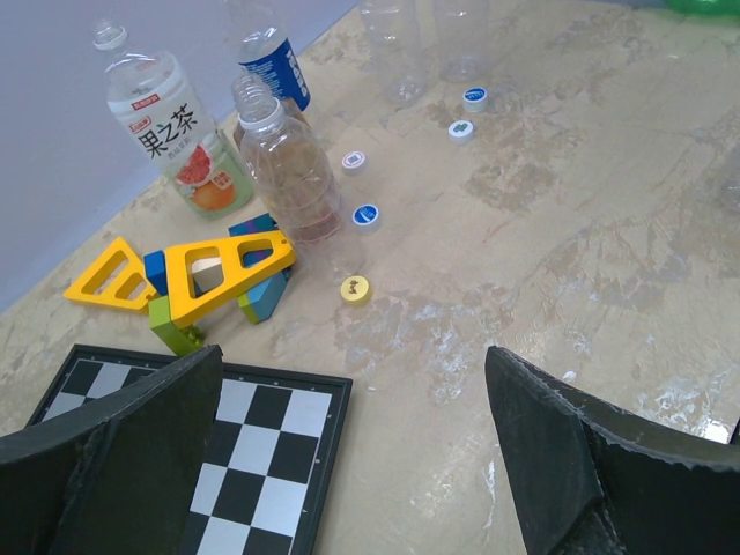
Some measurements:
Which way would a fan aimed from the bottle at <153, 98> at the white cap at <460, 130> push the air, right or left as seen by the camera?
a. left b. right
b. right
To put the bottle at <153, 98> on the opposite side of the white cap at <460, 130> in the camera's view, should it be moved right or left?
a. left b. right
b. right
